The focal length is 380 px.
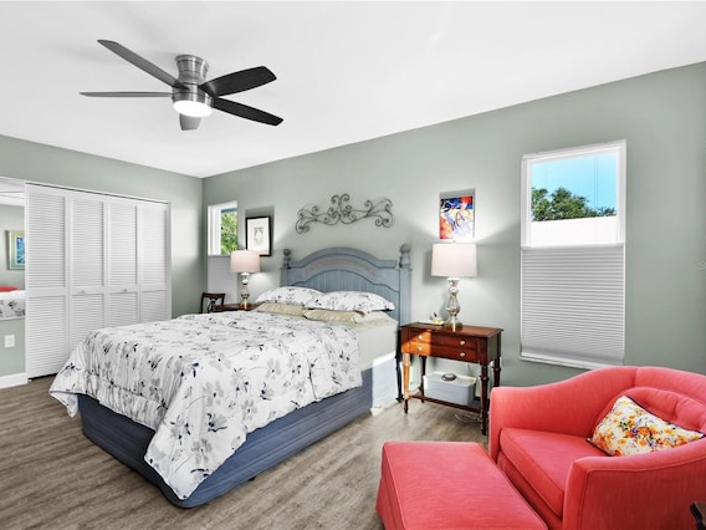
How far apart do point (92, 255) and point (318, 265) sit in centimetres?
287

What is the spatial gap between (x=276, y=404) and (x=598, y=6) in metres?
2.91

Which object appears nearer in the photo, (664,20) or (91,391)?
(664,20)

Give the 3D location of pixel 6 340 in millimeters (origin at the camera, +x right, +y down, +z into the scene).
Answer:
(-3752, 814, 4069)

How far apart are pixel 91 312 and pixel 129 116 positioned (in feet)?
8.56

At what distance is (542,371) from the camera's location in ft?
10.5

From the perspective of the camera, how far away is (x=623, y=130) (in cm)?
287

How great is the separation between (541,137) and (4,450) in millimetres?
4684

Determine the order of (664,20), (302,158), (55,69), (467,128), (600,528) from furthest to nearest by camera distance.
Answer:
1. (302,158)
2. (467,128)
3. (55,69)
4. (664,20)
5. (600,528)

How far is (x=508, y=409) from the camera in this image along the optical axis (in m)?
2.07

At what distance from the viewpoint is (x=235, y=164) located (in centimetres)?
521

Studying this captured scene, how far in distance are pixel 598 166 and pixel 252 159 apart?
12.6 ft

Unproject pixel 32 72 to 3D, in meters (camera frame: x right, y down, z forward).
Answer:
(-2.29, -1.37, 2.68)

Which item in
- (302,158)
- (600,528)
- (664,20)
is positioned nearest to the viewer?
(600,528)

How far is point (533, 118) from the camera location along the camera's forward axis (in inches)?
127

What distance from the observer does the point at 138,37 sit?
7.45 feet

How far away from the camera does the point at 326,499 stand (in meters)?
2.14

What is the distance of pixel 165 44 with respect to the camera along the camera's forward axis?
234 centimetres

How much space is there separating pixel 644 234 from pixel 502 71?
1.55 metres

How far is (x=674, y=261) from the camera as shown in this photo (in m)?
2.69

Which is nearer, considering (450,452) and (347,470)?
(450,452)

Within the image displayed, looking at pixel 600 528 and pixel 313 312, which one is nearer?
pixel 600 528

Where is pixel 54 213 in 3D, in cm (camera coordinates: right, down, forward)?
(-349, -60, 439)
